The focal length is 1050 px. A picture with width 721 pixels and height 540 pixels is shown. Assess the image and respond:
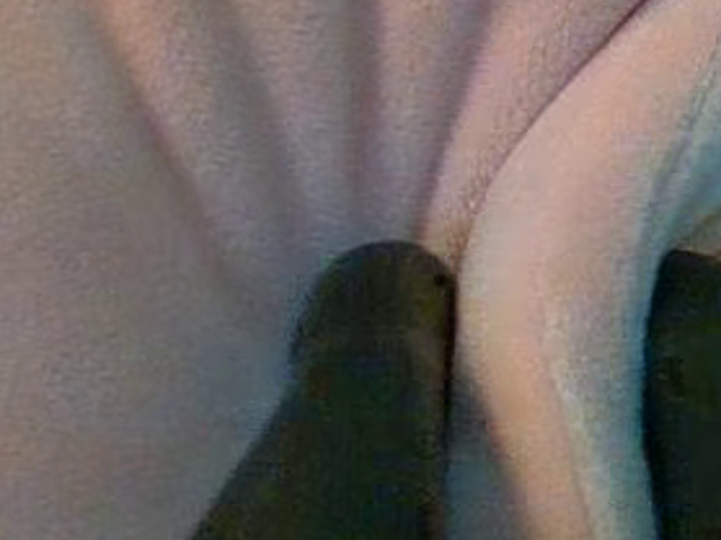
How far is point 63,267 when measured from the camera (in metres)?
0.085

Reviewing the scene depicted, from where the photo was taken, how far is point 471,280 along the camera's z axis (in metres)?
0.085

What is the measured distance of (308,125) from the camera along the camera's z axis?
0.093m

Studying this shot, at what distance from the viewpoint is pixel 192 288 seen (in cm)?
9.0

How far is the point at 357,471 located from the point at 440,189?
3.6 cm

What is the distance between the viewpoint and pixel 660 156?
82 millimetres

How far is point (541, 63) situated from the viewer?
91 millimetres

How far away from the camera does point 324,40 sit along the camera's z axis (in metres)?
0.092

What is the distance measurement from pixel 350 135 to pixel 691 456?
0.138 feet

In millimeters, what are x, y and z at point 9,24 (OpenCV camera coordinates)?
(-28, -20, 86)

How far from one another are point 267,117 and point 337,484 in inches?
1.53

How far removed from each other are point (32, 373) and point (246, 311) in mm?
18

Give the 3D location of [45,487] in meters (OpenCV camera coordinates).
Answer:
(-0.023, 0.016, 0.081)

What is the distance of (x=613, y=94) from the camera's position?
8.6 cm

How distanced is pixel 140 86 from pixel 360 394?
1.40 inches

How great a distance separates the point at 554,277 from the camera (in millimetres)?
77

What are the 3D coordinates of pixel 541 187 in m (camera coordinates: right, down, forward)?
(0.014, -0.007, 0.084)

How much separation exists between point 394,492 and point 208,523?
1.2cm
